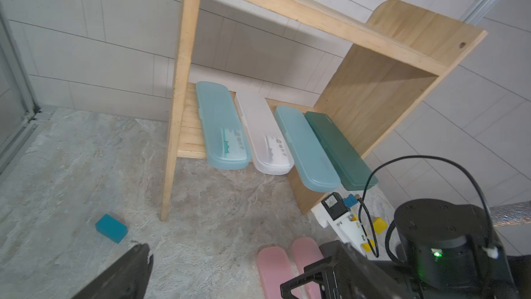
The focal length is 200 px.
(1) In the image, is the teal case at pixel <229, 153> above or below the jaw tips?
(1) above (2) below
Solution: 1
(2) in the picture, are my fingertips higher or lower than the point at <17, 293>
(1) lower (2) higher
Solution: 2
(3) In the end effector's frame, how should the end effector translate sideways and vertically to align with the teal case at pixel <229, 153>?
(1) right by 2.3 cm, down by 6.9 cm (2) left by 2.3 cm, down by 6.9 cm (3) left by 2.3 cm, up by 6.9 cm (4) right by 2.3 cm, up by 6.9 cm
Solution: 2
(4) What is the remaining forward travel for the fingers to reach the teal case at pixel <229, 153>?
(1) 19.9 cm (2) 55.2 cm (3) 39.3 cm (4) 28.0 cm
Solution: 1
